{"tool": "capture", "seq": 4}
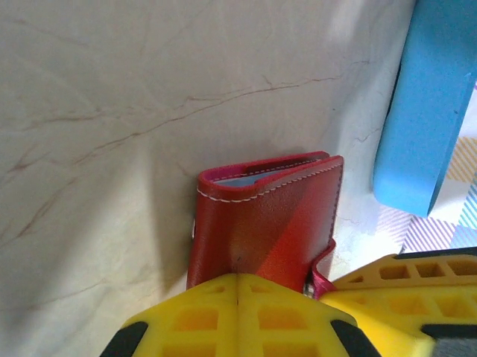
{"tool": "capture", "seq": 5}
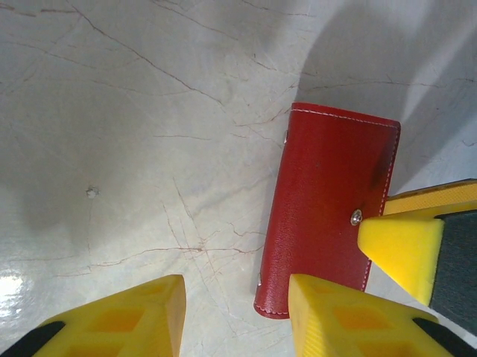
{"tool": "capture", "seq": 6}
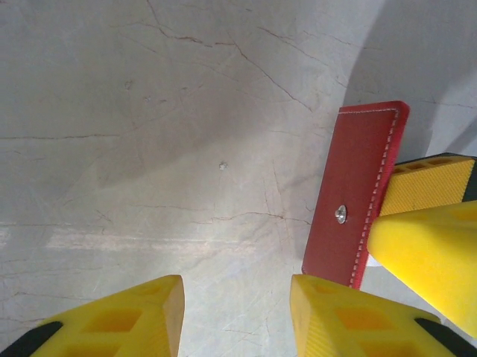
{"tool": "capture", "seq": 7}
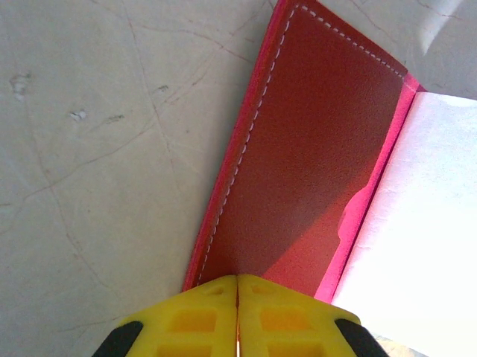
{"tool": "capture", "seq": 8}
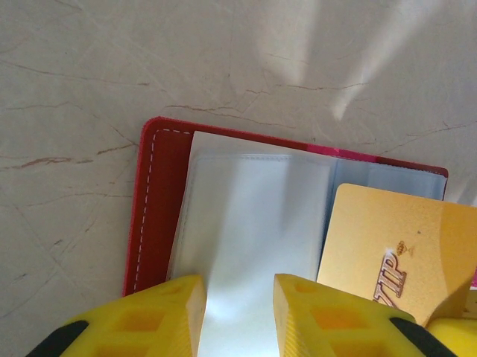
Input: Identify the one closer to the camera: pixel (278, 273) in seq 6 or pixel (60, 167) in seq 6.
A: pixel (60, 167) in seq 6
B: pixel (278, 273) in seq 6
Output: A
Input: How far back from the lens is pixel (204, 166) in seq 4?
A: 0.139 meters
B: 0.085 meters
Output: B
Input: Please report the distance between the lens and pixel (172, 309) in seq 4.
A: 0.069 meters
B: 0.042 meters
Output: A
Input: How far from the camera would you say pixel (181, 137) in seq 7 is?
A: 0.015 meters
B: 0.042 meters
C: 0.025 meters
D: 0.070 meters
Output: D
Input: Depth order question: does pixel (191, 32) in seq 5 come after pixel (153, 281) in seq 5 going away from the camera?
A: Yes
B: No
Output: A
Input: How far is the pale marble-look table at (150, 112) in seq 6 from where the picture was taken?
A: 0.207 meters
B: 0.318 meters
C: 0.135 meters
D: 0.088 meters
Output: C
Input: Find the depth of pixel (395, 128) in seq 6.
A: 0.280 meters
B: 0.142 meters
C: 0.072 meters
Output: B
